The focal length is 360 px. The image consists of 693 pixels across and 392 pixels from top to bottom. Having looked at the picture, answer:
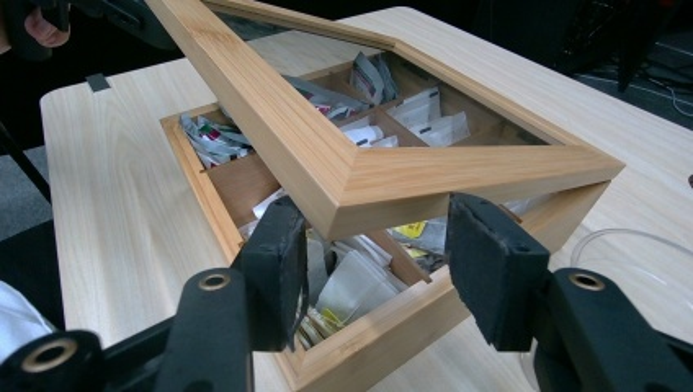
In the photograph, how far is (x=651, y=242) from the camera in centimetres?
17.0

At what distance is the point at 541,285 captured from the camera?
69mm

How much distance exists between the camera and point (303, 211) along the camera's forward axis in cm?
9.1

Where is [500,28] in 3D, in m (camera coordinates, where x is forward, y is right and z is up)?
(1.646, 0.724, 0.779)

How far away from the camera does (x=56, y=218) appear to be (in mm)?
301

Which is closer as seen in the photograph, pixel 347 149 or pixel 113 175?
pixel 347 149

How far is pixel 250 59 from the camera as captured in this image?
158mm

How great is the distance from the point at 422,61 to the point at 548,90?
0.744 ft

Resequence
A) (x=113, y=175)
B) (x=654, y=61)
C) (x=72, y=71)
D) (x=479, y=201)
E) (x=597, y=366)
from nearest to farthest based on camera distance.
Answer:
(x=597, y=366), (x=479, y=201), (x=113, y=175), (x=72, y=71), (x=654, y=61)

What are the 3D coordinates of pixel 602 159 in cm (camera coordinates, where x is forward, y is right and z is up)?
(21.7, 15.8, 2.2)

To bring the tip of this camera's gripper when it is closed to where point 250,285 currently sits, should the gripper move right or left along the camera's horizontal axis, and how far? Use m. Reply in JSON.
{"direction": "left", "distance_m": 0.027}

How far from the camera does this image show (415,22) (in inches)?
24.19

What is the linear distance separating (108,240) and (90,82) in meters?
0.29

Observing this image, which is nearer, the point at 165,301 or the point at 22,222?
the point at 165,301

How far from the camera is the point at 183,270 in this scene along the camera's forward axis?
10.46 inches

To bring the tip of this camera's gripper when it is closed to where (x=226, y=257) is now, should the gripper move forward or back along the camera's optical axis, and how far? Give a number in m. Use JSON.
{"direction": "forward", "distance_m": 0.074}

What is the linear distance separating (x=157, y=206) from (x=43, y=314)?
0.403ft

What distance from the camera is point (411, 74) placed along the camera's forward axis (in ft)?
1.09

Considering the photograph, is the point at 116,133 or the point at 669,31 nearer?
the point at 116,133

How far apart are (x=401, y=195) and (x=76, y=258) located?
291 mm

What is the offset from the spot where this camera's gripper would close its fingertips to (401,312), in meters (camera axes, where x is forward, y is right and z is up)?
(0.051, 0.017, -0.048)

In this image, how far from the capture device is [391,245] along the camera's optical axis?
0.19 metres

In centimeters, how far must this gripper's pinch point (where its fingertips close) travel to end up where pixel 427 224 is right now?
11.6

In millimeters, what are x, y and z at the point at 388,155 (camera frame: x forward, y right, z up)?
(111, 13, 12)

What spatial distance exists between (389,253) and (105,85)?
460 millimetres

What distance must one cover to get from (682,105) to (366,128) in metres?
2.02

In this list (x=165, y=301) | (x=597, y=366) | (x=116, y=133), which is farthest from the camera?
(x=116, y=133)
